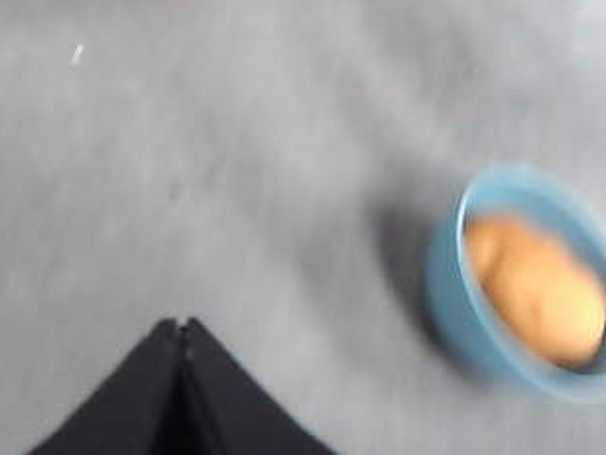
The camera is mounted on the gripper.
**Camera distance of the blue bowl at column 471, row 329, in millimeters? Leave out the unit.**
447

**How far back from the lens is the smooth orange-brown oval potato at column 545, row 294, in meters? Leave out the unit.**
0.462

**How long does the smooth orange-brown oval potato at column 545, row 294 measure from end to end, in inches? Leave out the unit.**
3.5

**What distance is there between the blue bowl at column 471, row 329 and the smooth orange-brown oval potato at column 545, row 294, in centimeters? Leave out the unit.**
4.8

